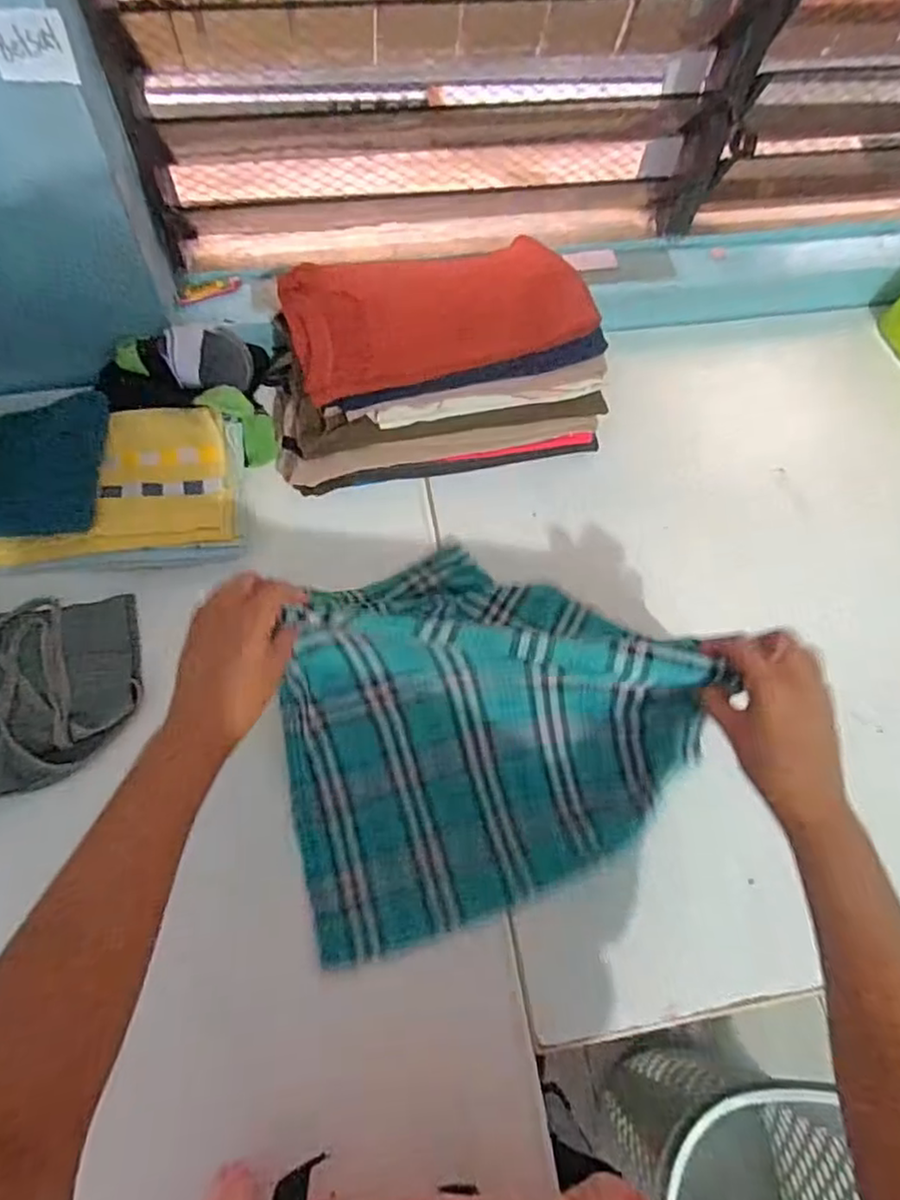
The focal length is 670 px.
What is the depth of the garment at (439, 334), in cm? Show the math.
Opposite edges: (290, 347), (592, 295)
Actual size ≈ 30.6 cm
Apparent size = √((592 − 290)² + (347 − 295)²) = 306 px
Distance = focal length × actual size ÷ apparent size = 670 × 30.6 ÷ 306 = 67.0 cm
